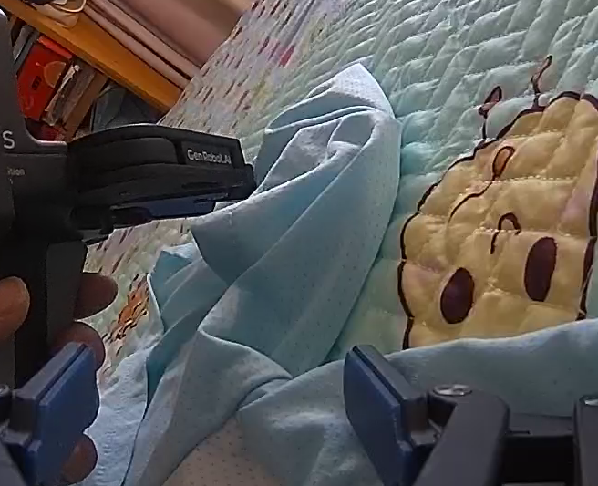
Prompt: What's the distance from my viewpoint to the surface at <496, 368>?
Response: Depth: 12 cm.

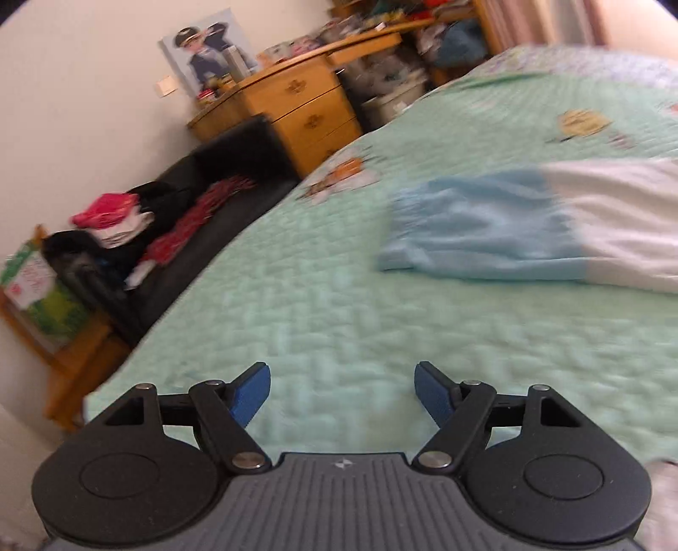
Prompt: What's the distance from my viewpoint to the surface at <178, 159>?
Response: Depth: 120 cm.

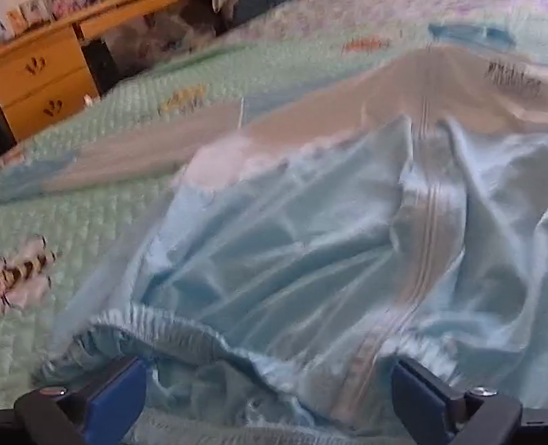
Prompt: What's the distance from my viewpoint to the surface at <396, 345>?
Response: Depth: 20 cm.

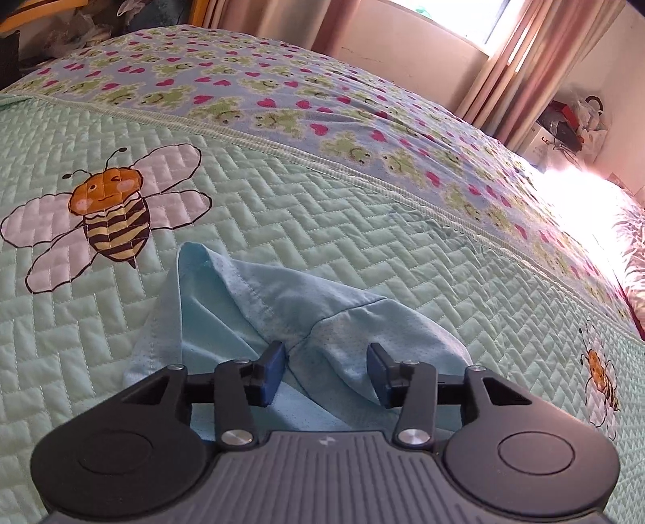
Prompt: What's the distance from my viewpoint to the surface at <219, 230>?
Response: Depth: 20 cm.

